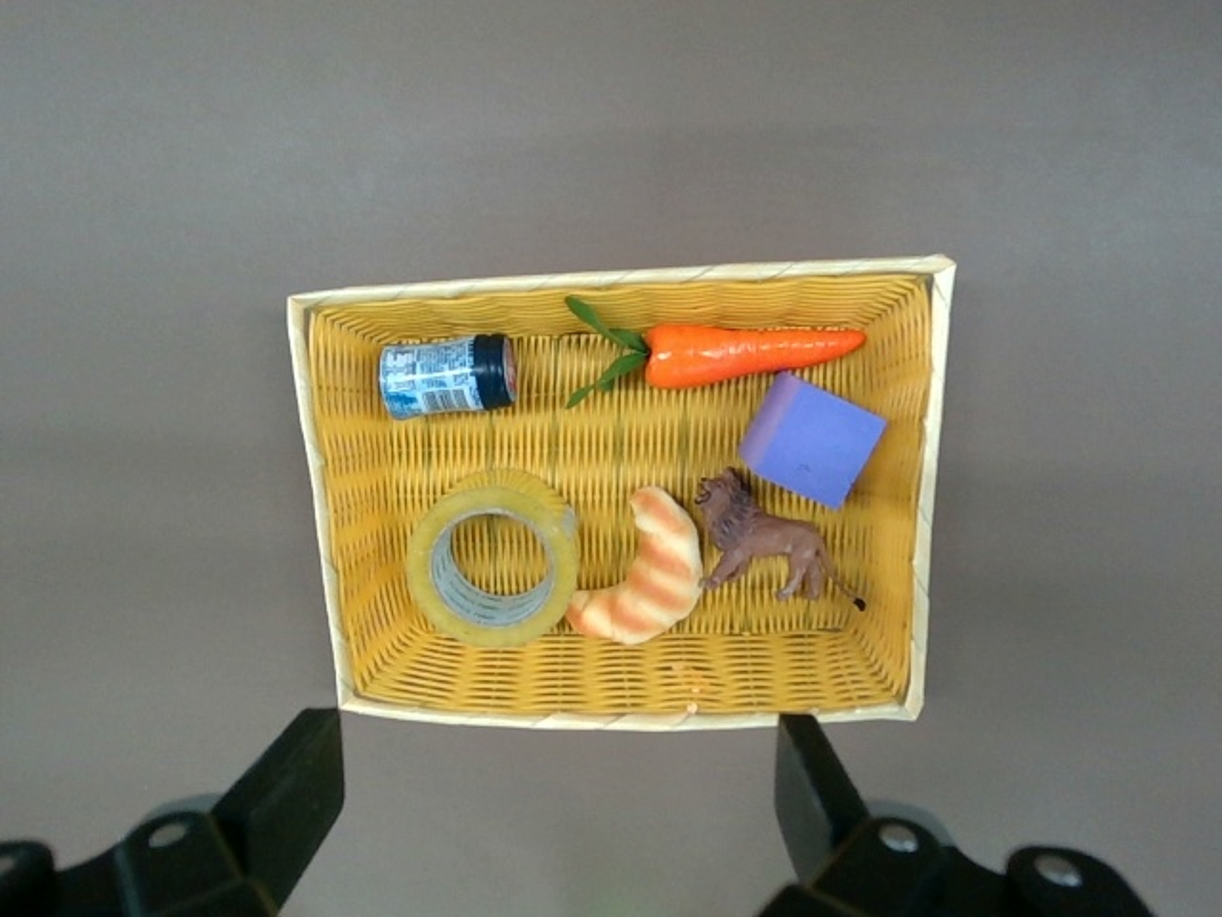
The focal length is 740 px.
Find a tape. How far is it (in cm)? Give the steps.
Position in the image: (482, 619)
Edge pixels: (409, 558), (577, 558)
Span in the image = 577 - 409 = 168 px
Actual span ~ 10.6 cm
Distance = focal length * actual span / span in the image = 740 * 10.6 / 168 = 46.7 cm
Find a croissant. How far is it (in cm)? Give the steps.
Position in the image: (642, 606)
Edge pixels: (612, 638), (685, 513)
Span in the image = sqrt((685 - 612)**2 + (638 - 513)**2) = 145 px
Actual span ~ 10.1 cm
Distance = focal length * actual span / span in the image = 740 * 10.1 / 145 = 51.5 cm
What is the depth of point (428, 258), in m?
0.49
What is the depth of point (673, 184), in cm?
47.5
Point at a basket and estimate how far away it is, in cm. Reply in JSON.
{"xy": [753, 658], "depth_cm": 51.5}
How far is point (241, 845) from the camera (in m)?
0.11
